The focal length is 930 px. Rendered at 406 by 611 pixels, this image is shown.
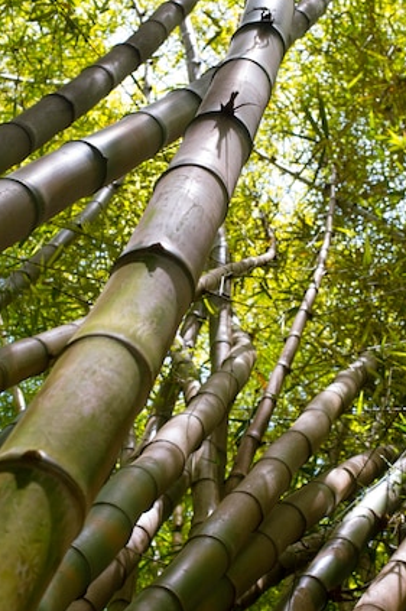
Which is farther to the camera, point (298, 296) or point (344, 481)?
point (298, 296)

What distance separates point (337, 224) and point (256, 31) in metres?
2.04

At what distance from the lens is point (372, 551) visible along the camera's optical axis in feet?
9.06

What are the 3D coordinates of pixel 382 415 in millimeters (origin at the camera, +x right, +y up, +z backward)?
(539, -330, -2785)

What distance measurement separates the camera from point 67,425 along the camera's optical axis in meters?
0.94

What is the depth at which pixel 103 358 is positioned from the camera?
1025 millimetres

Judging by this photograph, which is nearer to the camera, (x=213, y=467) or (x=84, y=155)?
(x=84, y=155)

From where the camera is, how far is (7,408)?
12.3 ft

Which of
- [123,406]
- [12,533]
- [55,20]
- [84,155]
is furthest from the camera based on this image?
[55,20]

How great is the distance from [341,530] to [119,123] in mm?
1181

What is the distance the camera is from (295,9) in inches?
82.9

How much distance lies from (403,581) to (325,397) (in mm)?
645

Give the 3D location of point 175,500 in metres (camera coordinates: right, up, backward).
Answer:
(-0.08, -0.58, -2.77)

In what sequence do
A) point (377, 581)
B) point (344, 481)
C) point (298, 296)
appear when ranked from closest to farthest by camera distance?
point (377, 581), point (344, 481), point (298, 296)

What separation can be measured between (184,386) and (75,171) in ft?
4.50

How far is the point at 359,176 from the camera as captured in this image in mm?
3677

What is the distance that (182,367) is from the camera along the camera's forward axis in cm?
297

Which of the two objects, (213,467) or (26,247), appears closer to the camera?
(213,467)

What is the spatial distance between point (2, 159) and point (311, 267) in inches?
65.8

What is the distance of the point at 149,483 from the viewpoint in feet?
6.75

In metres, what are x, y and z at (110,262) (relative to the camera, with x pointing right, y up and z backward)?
(-0.33, 0.15, -3.34)

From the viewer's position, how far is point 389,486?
2.50 m

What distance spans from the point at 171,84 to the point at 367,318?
5.74 ft
